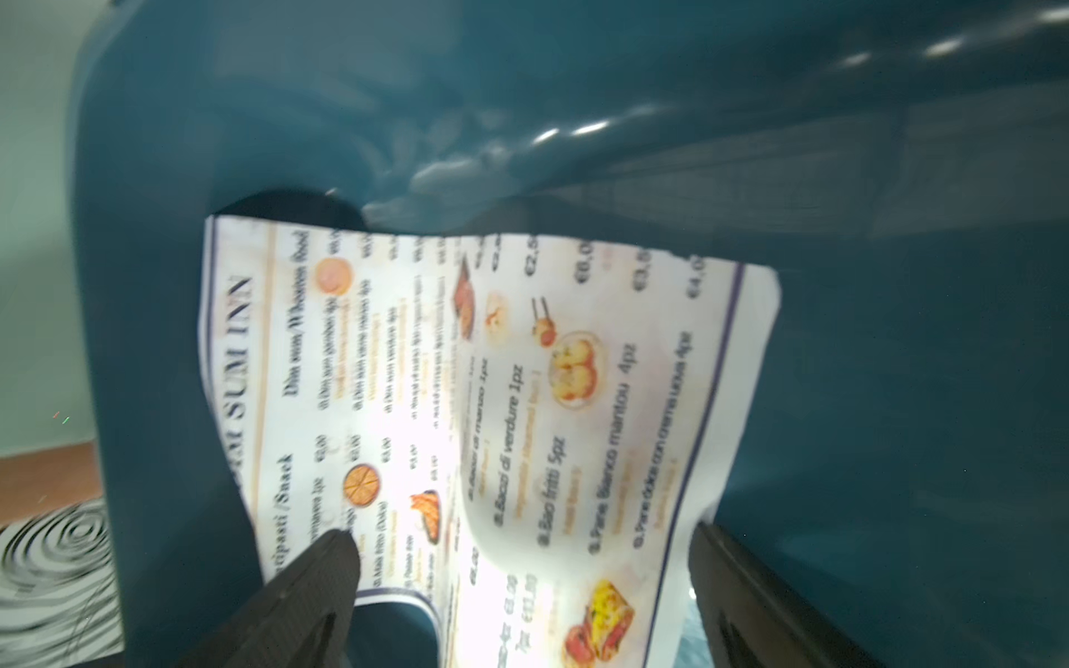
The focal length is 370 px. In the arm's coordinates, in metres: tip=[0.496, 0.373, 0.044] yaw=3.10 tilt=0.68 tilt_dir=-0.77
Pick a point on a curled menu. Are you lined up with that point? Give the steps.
Curled menu: at (484, 402)
Where the gripper would land, going straight down: (534, 537)
Error right in the image ≈ -0.015 m
Error up in the image ≈ 0.032 m
Image right, in the arm's axes = (cos(yaw), sin(yaw)) = (cos(3.10), sin(3.10)) = (-0.999, 0.042)
Image up, in the arm's axes = (-sin(yaw), cos(yaw)) = (-0.042, -0.999)
Move = error right · image right + error up · image up = -0.015 · (-0.999, 0.042) + 0.032 · (-0.042, -0.999) = (0.014, -0.033) m
Goal = tip + move = (0.496, 0.373) + (0.014, -0.033) = (0.510, 0.340) m
Length of the move = √(0.014² + (-0.033)²) = 0.036 m
Lined up (within 0.02 m)? 0.036 ≥ 0.02, so no
